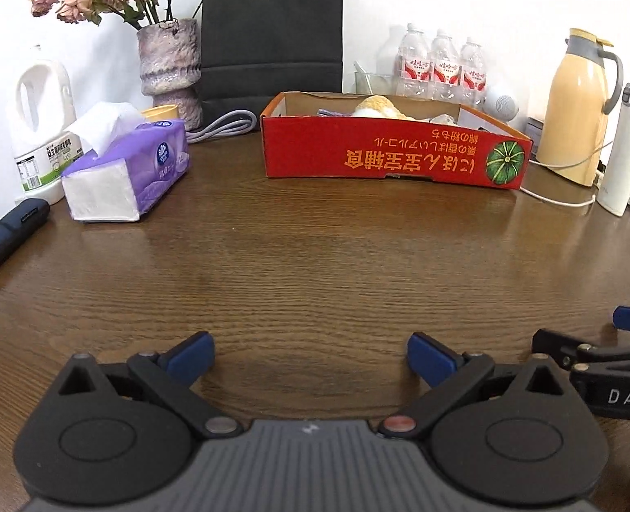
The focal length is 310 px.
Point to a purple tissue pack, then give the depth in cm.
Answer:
(130,171), 23.0 cm

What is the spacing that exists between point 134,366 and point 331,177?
290 mm

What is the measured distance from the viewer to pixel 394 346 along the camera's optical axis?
0.158 m

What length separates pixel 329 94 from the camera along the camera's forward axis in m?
0.471

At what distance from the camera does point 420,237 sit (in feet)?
0.799

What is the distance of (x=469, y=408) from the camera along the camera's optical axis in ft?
0.199

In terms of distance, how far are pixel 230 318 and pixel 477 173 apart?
0.318m

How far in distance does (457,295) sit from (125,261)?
9.93 inches

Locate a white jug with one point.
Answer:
[41,126]

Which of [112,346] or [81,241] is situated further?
[81,241]

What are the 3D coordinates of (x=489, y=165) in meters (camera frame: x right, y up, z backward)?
(0.210, 0.109, -0.313)

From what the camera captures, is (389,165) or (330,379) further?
(389,165)

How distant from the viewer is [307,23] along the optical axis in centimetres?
40.5

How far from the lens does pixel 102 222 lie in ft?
0.863

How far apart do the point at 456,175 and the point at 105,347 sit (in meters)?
0.376

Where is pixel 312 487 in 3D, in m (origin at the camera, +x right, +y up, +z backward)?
(0.000, -0.040, -0.041)

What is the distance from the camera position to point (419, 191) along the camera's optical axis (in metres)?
0.314

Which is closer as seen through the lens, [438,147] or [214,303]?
[214,303]

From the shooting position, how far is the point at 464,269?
21.1cm
